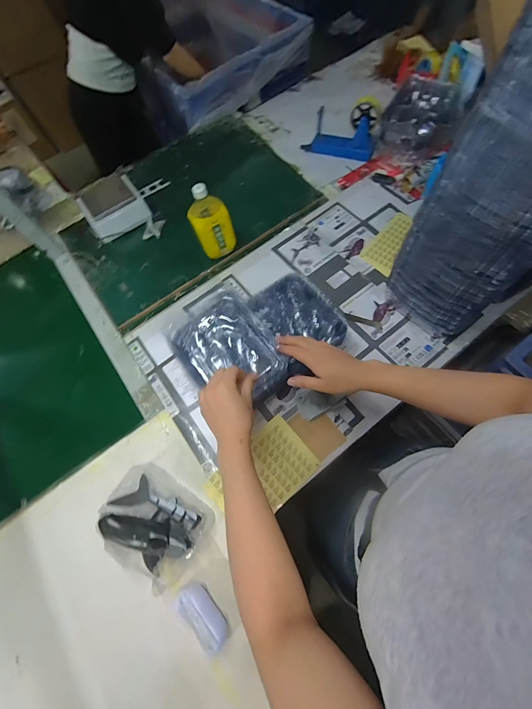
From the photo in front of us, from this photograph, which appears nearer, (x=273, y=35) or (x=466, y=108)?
(x=466, y=108)

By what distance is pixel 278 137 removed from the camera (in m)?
1.02

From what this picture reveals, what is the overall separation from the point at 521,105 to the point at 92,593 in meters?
1.00

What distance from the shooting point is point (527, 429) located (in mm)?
226

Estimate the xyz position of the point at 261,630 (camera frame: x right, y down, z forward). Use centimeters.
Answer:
(-0.4, 26.8, 28.4)

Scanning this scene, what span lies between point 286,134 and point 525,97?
2.938ft

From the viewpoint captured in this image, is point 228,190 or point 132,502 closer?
point 132,502

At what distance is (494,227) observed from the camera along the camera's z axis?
43.5 cm

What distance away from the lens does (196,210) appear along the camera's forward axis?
79.4 centimetres

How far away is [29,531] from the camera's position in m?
0.60

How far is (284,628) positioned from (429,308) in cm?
61.4

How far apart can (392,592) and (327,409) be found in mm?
466

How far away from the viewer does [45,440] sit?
28.37 inches

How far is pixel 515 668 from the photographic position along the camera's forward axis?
0.449 ft

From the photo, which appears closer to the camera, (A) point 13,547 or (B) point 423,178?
(A) point 13,547

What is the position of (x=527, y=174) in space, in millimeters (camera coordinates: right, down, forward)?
(331, -228, 369)

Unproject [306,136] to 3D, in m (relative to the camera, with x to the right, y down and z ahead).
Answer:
(0.139, -0.755, 1.010)

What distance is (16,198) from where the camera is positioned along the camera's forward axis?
915 mm

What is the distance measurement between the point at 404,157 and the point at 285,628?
3.686 feet

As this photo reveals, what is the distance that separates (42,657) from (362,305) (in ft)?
3.22

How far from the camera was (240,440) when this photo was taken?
15.28 inches

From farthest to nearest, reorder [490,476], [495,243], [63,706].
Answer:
[63,706]
[495,243]
[490,476]

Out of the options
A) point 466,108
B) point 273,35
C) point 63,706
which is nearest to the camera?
point 63,706
